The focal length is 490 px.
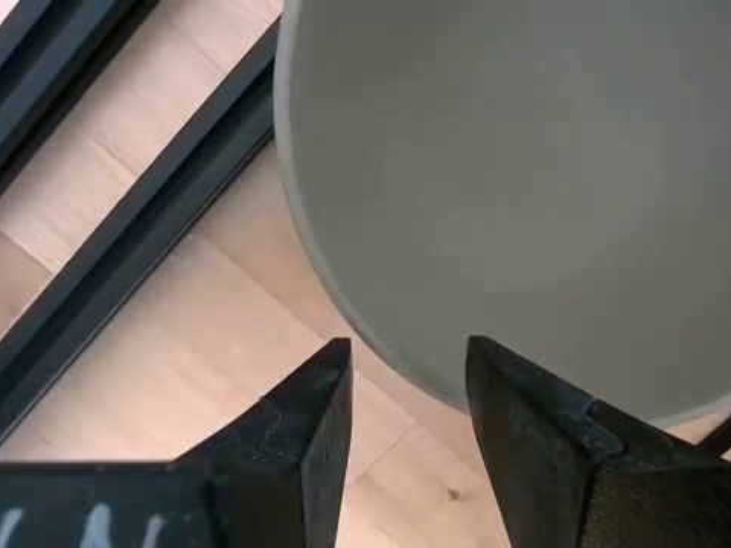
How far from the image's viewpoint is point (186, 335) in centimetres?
18.4

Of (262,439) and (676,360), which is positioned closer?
(262,439)

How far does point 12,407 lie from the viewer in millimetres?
170

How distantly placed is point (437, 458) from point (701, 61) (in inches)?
6.46

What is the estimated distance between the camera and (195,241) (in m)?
0.18

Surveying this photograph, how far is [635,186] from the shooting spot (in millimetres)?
150

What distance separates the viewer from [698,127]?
0.14 m

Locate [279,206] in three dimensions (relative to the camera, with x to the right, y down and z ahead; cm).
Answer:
(-3.1, -2.4, 17.7)

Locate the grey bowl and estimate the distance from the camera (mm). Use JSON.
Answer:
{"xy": [562, 198], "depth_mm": 156}

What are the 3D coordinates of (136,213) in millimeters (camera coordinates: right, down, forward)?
(-73, -19, 157)

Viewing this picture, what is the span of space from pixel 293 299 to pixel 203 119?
2.73 inches

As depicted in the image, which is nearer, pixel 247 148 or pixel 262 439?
pixel 262 439

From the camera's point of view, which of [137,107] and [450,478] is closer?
[137,107]

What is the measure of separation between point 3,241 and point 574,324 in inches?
7.28

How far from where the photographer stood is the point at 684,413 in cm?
12.0

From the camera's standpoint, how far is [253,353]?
18.8 cm

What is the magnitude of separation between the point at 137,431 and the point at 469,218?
149mm

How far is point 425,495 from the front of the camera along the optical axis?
0.21 meters
